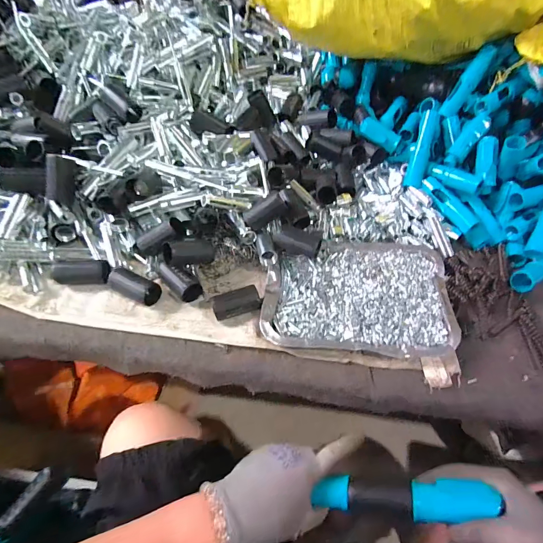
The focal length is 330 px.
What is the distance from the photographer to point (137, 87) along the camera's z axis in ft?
2.31

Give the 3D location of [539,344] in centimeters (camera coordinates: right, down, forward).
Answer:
(36.4, 10.0, 40.7)

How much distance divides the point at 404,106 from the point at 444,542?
2.349ft

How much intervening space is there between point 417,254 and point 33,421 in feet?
2.84

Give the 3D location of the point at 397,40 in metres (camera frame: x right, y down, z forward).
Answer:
(0.218, -0.389, 0.587)

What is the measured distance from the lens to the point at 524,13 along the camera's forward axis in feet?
1.60

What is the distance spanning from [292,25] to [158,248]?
18.83 inches

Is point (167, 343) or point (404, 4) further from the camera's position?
point (404, 4)

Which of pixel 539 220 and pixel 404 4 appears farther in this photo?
pixel 404 4

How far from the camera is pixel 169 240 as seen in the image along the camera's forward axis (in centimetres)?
45.0

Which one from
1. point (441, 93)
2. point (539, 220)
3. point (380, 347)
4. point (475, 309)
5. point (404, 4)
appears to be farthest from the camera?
point (441, 93)

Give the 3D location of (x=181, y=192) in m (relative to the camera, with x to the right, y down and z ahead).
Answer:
(-0.132, -0.114, 0.527)

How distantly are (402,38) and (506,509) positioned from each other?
0.68m

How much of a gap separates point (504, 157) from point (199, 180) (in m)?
0.48

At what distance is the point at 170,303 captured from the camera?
470 millimetres

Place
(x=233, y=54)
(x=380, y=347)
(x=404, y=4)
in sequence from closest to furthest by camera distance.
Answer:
(x=380, y=347) < (x=404, y=4) < (x=233, y=54)

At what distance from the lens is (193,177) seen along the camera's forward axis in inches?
20.62

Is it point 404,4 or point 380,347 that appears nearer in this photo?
point 380,347

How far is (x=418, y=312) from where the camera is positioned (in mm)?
417

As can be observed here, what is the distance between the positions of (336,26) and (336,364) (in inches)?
22.94

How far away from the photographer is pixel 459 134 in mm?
578

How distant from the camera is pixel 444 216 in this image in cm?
54.7

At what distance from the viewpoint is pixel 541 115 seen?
1.884 ft
